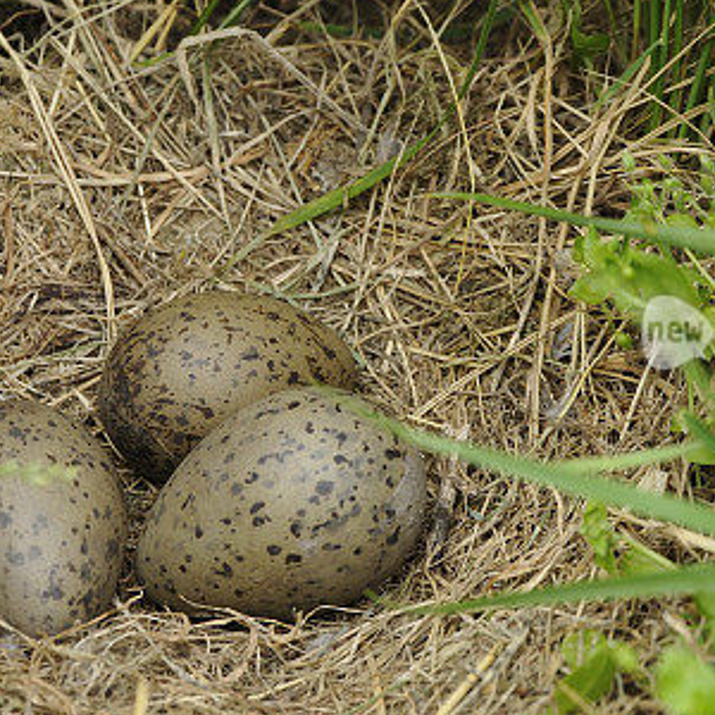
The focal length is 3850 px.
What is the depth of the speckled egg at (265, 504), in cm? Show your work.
Edge pixels: (152, 504), (430, 502)
Physical size ≈ 5.9 cm
Size in pixels = √((430 - 152)² + (504 - 502)²) = 278 px
Distance = focal length · physical size / size in pixels = 3850 · 5.9 / 278 = 81.7 cm
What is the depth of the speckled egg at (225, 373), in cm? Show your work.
Edge pixels: (110, 442), (336, 333)
Physical size ≈ 5.6 cm
Size in pixels = √((336 - 110)² + (442 - 333)²) = 251 px
Distance = focal length · physical size / size in pixels = 3850 · 5.6 / 251 = 85.9 cm
